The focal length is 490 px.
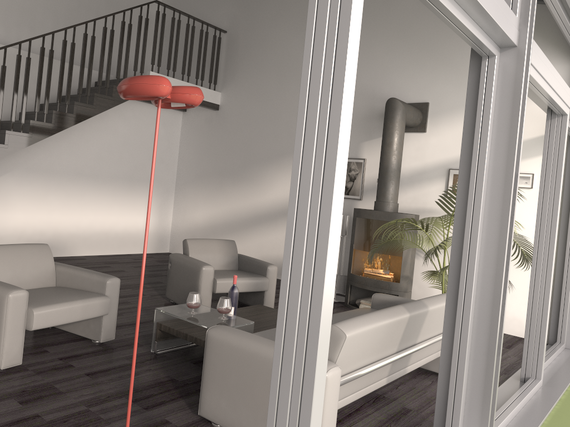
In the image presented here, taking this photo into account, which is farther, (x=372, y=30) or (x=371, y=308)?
(x=372, y=30)

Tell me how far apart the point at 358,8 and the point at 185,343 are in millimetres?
3384

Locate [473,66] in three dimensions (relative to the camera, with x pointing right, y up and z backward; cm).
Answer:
(104, 70, -272)

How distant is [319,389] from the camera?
4.48ft

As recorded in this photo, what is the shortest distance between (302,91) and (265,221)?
6.53 metres

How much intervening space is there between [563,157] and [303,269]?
130 inches

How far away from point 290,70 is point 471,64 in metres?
5.27

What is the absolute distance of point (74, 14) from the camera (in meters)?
8.61

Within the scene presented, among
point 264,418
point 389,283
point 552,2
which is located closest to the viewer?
point 264,418

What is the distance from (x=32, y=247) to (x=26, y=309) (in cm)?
90

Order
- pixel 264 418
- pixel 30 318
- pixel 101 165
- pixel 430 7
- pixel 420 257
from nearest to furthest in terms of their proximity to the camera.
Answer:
pixel 430 7 → pixel 264 418 → pixel 30 318 → pixel 420 257 → pixel 101 165

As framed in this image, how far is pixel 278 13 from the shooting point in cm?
801

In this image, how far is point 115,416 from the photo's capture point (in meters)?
2.76

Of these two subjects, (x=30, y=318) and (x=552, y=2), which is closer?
(x=30, y=318)

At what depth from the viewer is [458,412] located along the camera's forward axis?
2603 mm

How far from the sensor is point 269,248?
7.83 meters

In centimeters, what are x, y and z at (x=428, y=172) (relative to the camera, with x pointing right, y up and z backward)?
(183, 28, -626)

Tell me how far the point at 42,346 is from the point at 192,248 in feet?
6.76

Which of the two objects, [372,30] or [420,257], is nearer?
[420,257]

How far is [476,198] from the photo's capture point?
2614 millimetres

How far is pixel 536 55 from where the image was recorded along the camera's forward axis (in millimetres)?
2901

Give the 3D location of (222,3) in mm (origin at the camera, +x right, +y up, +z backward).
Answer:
(-1113, 3424, -8842)

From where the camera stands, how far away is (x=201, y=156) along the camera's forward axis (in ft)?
29.4
